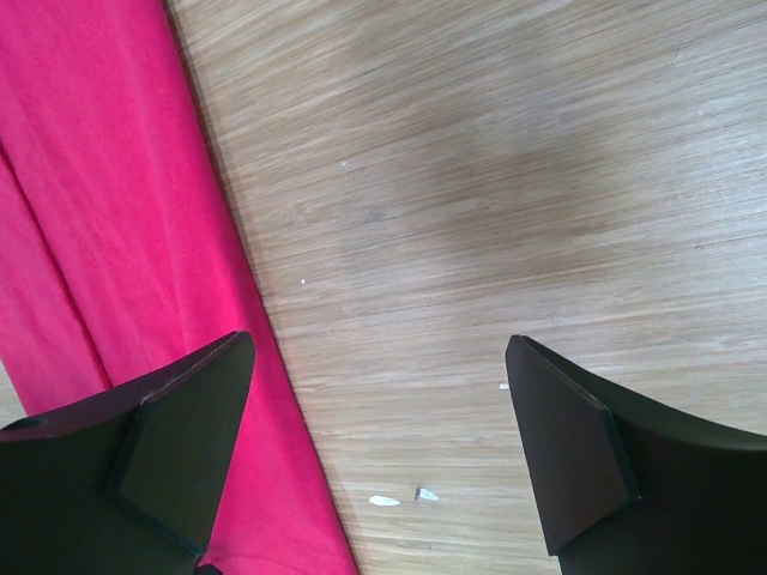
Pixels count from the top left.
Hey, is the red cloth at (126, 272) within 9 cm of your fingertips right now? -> Nope
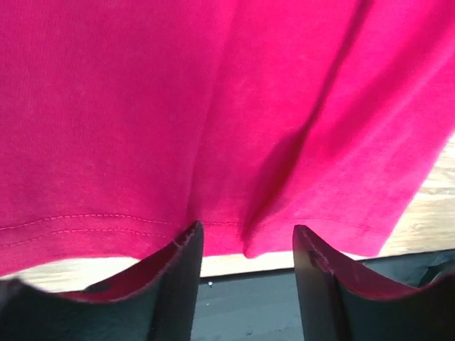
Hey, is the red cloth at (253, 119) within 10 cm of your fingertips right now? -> Yep
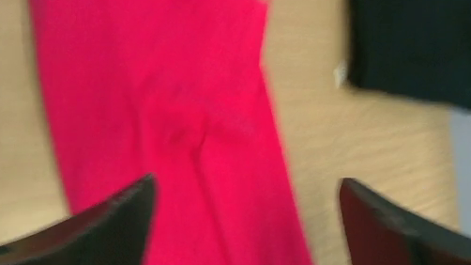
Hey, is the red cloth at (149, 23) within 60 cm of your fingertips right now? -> Yep
